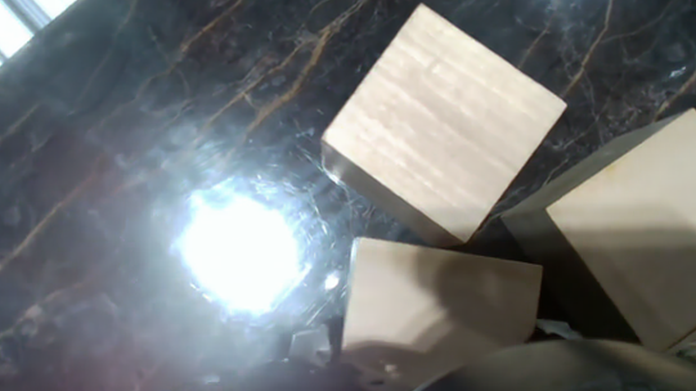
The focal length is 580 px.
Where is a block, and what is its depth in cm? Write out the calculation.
Location: (445, 118)
Endpoints: (364, 79), (509, 182)
Size in the image = √((509 − 364)² + (182 − 79)²) = 178 px
True size ≈ 6.0 cm
Depth = focal length × true size / size in the image = 580 × 6.0 / 178 = 19.6 cm
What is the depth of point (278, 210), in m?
0.253
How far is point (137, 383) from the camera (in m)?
0.249
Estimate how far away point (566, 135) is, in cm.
25.1
